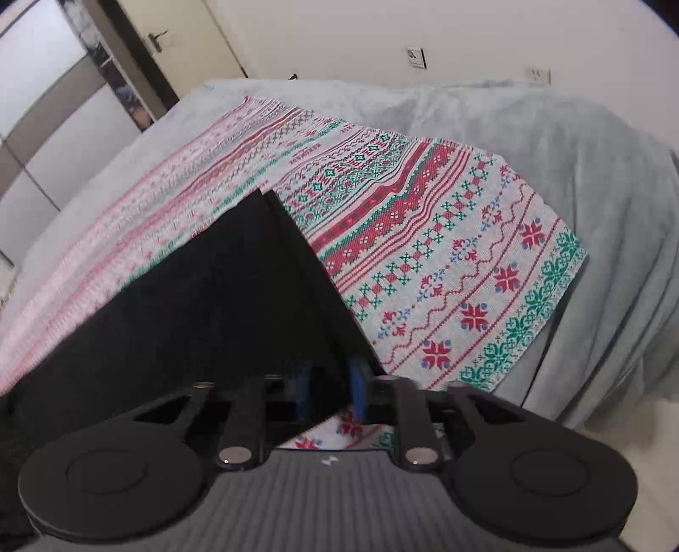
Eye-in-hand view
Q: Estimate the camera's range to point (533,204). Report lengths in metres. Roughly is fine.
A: 0.14 metres
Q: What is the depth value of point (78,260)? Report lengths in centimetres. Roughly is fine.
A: 49 centimetres
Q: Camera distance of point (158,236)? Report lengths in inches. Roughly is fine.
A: 14 inches
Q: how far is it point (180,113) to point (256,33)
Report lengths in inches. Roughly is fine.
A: 55 inches
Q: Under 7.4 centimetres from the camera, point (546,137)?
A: No
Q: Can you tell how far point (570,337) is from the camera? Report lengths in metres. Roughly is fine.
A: 0.12 metres
